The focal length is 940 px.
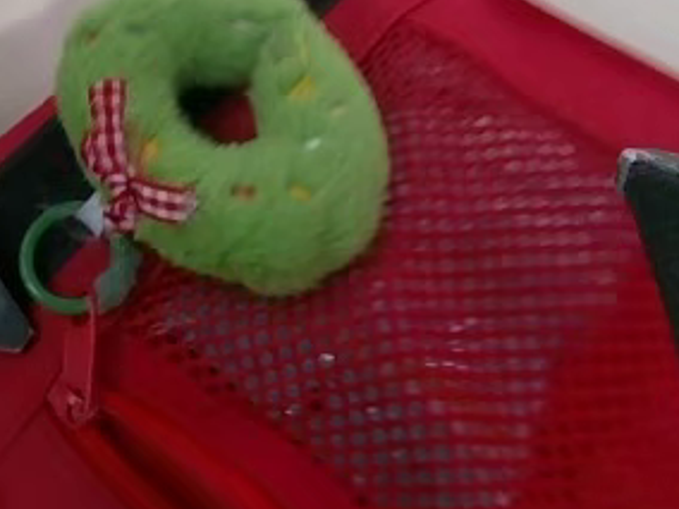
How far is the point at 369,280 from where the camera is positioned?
19.8cm

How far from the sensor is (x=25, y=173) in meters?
0.215

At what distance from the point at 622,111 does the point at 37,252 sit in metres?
0.137

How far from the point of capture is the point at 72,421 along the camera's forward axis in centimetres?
18.3

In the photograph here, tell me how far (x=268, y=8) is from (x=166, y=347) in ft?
0.256

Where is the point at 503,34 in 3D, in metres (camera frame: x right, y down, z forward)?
(0.041, -0.056, 0.238)

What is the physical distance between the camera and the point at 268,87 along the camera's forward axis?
20.2 centimetres

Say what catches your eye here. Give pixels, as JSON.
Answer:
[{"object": "mesh panel", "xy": [457, 373]}]

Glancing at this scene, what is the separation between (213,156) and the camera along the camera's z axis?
195 mm

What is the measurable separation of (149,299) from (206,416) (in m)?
0.029

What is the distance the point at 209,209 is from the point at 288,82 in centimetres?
3.4

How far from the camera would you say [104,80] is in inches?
7.75

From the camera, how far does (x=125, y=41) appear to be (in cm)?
20.0

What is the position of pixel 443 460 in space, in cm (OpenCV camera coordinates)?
(1.8, 3.7, 18.0)

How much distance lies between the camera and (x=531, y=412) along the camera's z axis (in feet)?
0.609
